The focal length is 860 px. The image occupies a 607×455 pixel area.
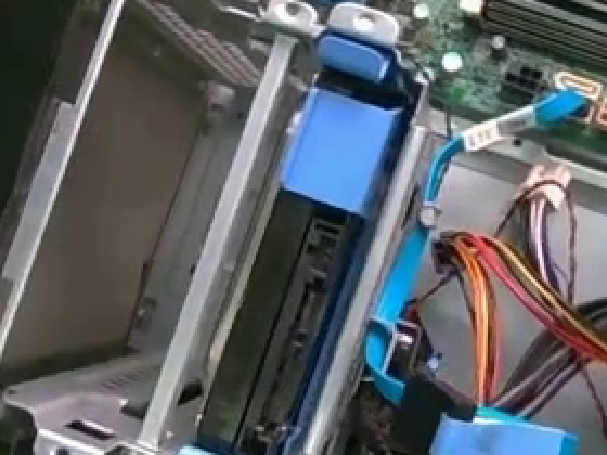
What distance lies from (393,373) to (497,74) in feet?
0.42

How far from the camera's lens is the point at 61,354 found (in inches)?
11.83

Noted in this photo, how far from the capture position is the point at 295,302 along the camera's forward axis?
0.710 ft

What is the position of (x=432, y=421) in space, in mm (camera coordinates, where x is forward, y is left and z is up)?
(157, -24, -36)

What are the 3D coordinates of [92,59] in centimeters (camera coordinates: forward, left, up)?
(21.3, 5.1, 4.1)

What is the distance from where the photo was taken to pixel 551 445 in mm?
172

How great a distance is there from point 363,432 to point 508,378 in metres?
0.06

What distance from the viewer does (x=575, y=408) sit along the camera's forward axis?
0.35 meters

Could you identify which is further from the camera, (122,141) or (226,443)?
(122,141)

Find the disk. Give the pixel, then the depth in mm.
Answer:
[272,323], 217 mm

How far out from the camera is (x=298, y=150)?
0.696 ft

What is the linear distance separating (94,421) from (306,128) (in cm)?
10.1

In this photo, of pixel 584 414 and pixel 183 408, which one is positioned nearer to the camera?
pixel 183 408

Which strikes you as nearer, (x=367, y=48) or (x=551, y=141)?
(x=367, y=48)

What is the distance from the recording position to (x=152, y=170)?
1.117ft

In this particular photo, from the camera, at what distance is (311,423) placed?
221 mm

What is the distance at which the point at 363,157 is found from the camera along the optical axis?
0.691 ft

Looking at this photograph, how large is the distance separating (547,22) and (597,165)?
62 millimetres
